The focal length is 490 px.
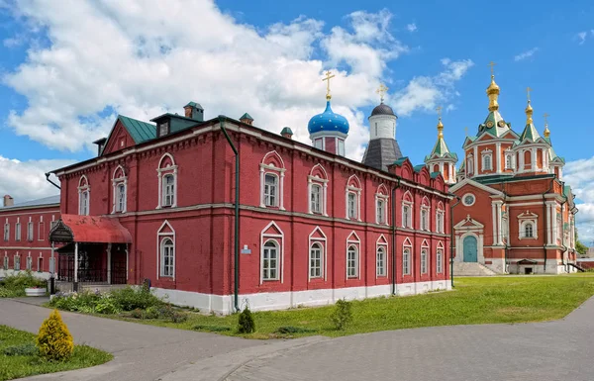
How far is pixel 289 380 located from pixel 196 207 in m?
10.1

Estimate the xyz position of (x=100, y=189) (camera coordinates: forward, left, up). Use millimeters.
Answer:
(22219, 8866, 45)

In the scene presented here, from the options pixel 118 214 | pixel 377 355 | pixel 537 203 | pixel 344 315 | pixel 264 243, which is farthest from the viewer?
pixel 537 203

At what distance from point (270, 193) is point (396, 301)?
781 cm

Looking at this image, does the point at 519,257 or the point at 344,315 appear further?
the point at 519,257

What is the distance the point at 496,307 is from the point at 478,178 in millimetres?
39989

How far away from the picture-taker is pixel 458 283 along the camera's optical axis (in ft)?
120

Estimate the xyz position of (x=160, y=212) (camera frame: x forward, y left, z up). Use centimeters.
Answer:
(1850, 511, -82)

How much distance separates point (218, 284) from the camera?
15969mm

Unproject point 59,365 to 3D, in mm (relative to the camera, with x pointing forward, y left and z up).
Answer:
(8156, 3927, -2902)

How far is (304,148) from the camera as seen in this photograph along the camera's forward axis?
19.1 metres

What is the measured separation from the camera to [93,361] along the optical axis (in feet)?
28.4

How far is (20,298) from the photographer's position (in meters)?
19.8

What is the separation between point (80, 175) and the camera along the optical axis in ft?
78.5

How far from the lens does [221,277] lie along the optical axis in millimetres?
15930

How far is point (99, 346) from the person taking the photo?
10.2 m

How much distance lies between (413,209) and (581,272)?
126ft

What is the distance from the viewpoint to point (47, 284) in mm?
21906

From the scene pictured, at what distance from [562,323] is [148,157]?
15.4 m

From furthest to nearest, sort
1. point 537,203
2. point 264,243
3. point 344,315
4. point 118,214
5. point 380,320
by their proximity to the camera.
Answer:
point 537,203 > point 118,214 > point 264,243 > point 380,320 > point 344,315

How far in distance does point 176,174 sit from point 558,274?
43.7 m

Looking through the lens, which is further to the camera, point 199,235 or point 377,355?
point 199,235

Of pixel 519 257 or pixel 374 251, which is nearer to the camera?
pixel 374 251
